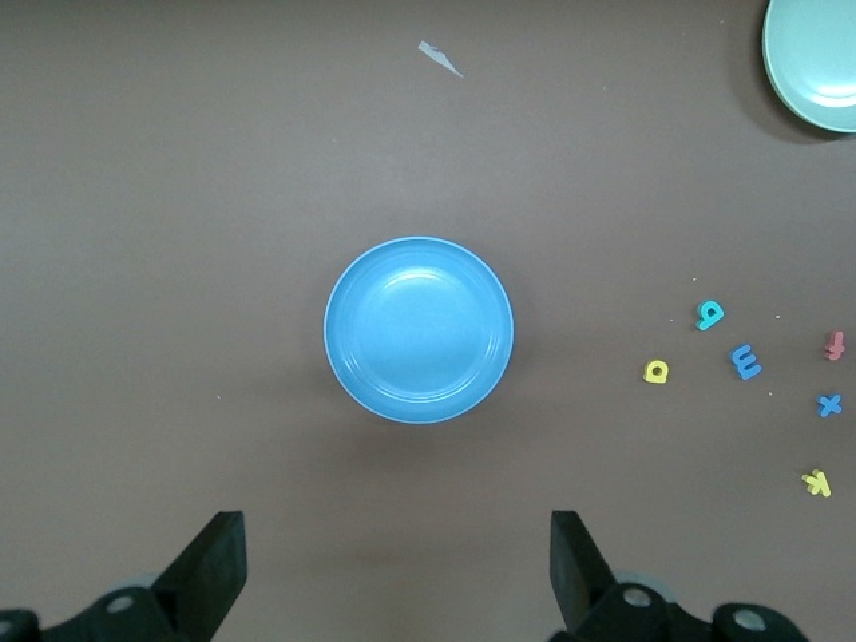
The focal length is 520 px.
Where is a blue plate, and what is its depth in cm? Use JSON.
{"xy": [417, 320], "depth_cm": 55.7}
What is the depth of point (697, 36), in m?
0.531
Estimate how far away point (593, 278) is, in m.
0.563
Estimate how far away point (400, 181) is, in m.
0.542
